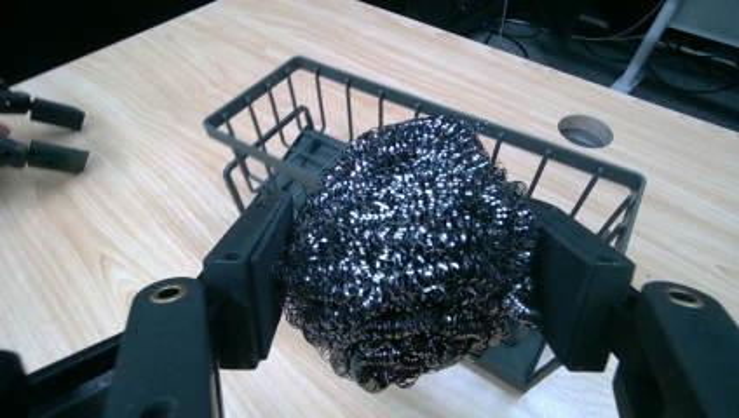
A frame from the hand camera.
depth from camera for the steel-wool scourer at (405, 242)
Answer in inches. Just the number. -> 2.5
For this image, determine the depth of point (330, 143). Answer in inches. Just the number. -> 11.7
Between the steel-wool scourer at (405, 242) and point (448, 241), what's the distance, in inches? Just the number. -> 0.3
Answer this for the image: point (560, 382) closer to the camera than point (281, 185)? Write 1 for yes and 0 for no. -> 1
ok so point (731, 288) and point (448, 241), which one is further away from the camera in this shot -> point (731, 288)
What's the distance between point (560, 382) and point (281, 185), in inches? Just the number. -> 9.0
